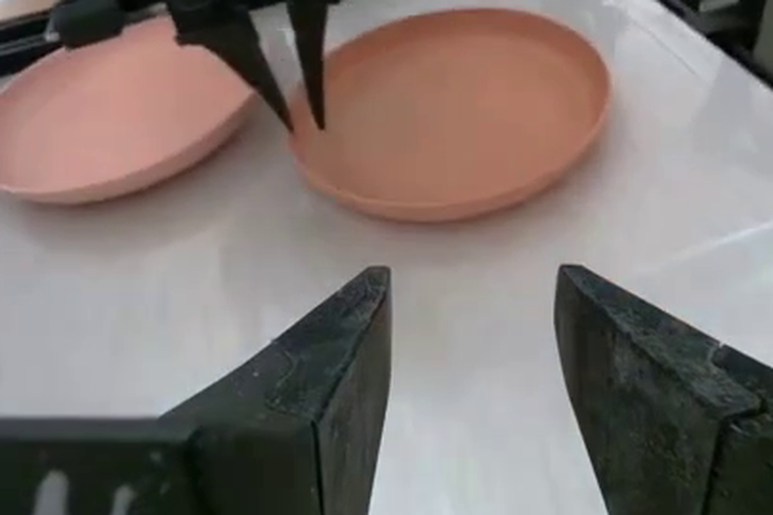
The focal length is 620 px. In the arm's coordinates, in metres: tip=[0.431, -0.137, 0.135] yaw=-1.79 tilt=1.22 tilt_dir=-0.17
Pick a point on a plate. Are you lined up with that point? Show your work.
Plate: pixel (455, 105)
Where the gripper would land if lowered straight down: below the image
Offset right in the image ~ -0.007 m
Offset up in the image ~ 0.246 m
Image right, in the arm's axes = (cos(yaw), sin(yaw)) = (cos(-1.79), sin(-1.79)) = (-0.217, -0.976)
Image up, in the arm's axes = (-sin(yaw), cos(yaw)) = (0.976, -0.217)
Move = offset right * image right + offset up * image up = -0.007 * (-0.217, -0.976) + 0.246 * (0.976, -0.217) = (0.242, -0.047) m
New position = tip + move = (0.431, -0.137) + (0.242, -0.047) = (0.673, -0.184) m
Length of the move = sqrt(0.242**2 + (-0.047)**2) = 0.247 m
Lined up (within 0.02 m)? 0.247 >= 0.02, so no
